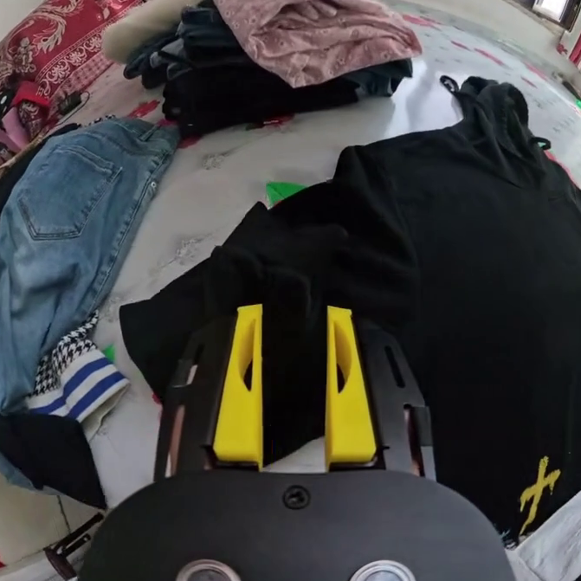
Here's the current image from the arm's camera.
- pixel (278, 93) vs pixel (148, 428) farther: pixel (278, 93)
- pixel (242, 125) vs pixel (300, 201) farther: pixel (242, 125)
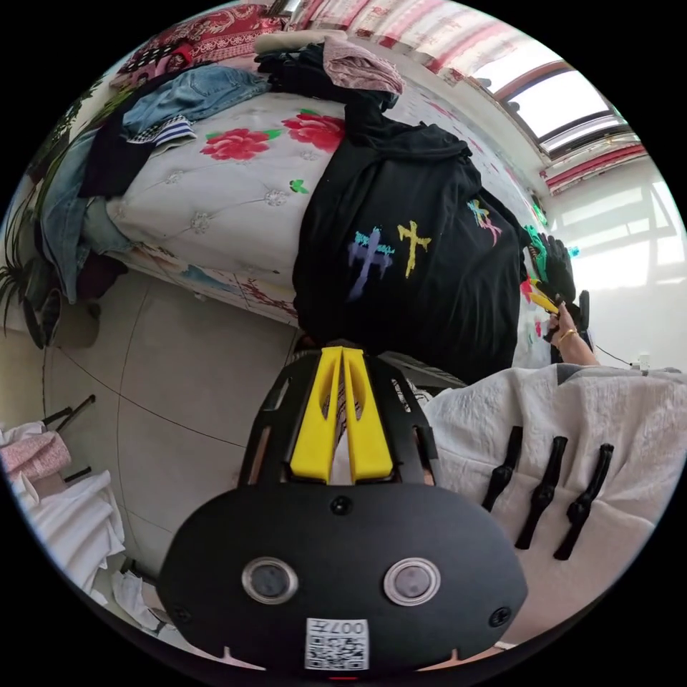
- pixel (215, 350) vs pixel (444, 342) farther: pixel (215, 350)
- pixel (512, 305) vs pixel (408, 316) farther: pixel (512, 305)
